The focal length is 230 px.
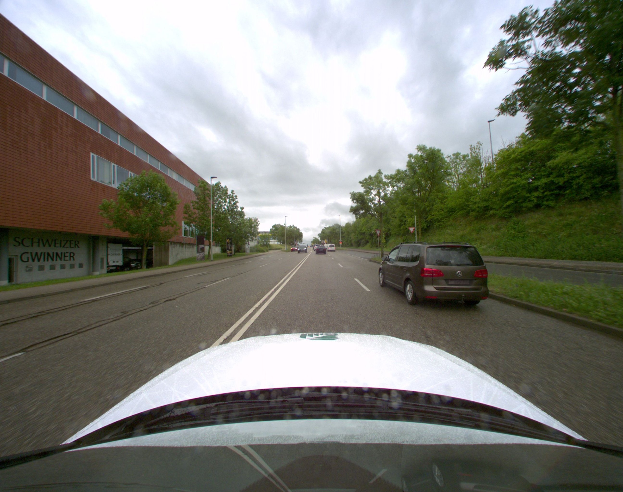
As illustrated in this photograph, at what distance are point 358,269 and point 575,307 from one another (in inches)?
405

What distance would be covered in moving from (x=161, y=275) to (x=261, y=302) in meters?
13.1

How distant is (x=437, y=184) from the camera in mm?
12599

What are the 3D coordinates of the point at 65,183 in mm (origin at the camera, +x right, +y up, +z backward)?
(-20757, 4981, -19357)

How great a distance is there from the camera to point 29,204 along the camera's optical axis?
16575mm

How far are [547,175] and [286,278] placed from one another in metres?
19.0

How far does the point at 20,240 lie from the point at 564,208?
38.5 meters

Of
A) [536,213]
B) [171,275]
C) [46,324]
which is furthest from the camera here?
[536,213]

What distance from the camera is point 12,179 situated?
1561 centimetres

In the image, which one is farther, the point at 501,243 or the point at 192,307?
the point at 501,243

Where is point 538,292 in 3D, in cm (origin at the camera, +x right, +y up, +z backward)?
(552, -116, -577)

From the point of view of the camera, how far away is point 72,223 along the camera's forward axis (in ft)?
65.0

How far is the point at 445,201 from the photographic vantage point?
1090 inches

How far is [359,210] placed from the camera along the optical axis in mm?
21962

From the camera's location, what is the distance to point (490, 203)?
20952 mm

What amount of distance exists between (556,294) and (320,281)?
7.21m

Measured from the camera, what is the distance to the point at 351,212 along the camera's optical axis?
22.0 metres

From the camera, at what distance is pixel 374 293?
288 inches

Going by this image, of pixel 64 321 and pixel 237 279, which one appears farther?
pixel 237 279

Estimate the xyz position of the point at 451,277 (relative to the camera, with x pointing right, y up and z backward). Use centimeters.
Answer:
(281, -67, -484)

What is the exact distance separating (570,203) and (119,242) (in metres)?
48.2

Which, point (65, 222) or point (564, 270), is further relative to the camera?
point (65, 222)

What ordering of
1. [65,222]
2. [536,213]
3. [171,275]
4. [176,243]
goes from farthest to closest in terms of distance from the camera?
[176,243] > [65,222] > [536,213] > [171,275]
